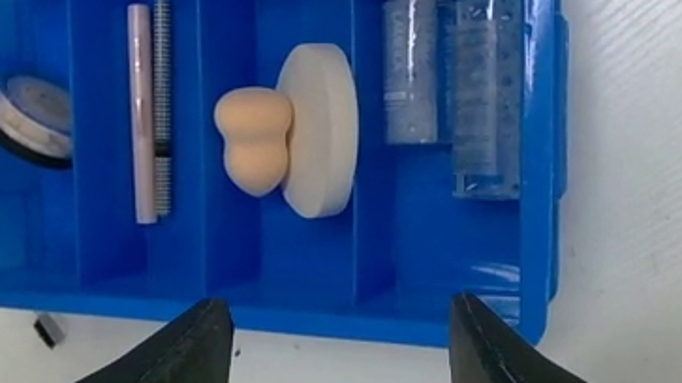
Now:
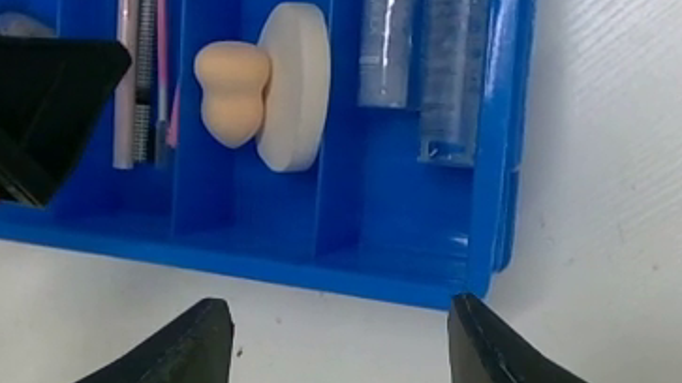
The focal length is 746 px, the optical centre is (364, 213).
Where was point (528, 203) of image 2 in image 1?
[560, 235]
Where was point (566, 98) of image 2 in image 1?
[599, 127]
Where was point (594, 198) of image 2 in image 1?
[628, 230]
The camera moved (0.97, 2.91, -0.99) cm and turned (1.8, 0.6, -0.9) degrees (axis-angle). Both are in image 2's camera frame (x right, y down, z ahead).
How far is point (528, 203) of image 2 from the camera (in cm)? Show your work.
Same point in image 1: (560, 235)
Lens distortion: small
Without the rotation = (560, 235) rotated by (-1.8, -0.6, 0.9) degrees = (551, 261)
Parallax in y = 261 - 203 = 58 px
Pixels from centre = 261 - 213 = 48 px
Depth = (focal length * move down - pixels from centre * move ahead) / parallax = (746 * 2.91 - 48 * (-0.99)) / 58 = (2170.86 - (-47.52)) / 58 = 2218.38 / 58 = 38.2 cm
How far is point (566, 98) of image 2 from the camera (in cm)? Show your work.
Same point in image 1: (599, 127)
Lens distortion: small
Without the rotation = (599, 127) rotated by (-1.8, -0.6, 0.9) degrees = (591, 155)
Parallax in y = 155 - 98 = 57 px
Pixels from centre = 155 - 213 = -58 px
Depth = (focal length * move down - pixels from centre * move ahead) / parallax = (746 * 2.91 - (-58) * (-0.99)) / 57 = (2170.86 - 57.42) / 57 = 2113.44 / 57 = 37.1 cm
